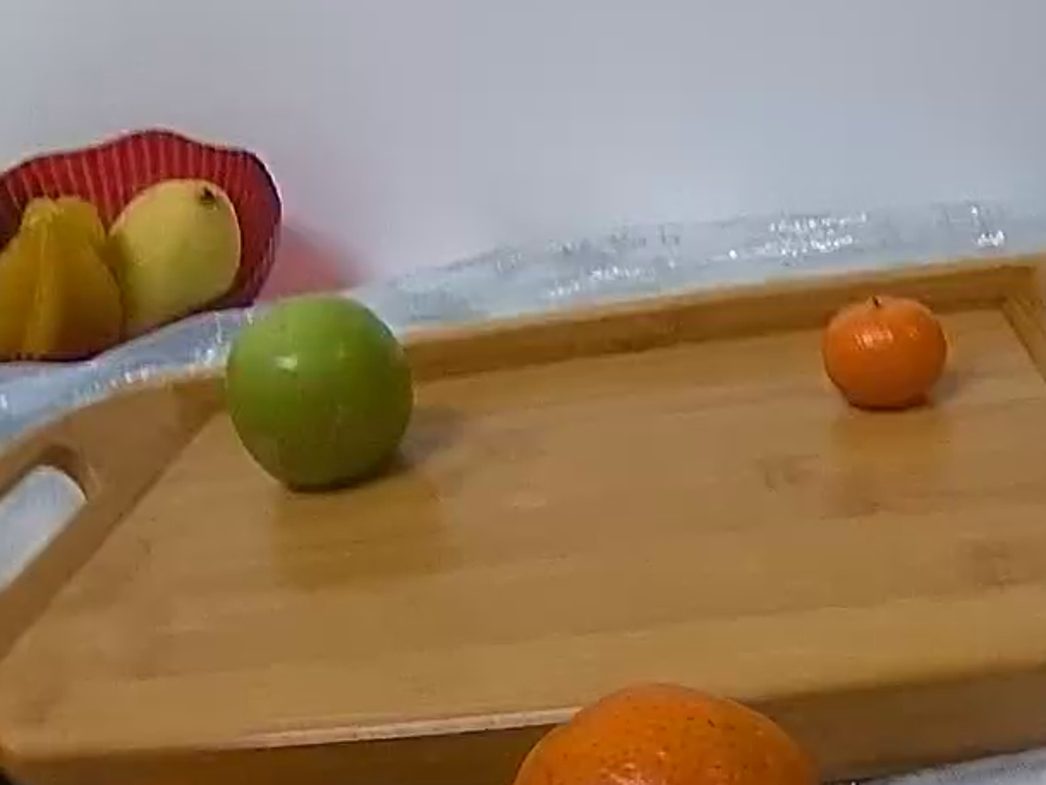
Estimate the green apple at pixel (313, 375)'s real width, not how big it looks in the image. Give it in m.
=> 0.057
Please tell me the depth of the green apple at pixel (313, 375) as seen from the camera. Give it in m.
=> 0.368
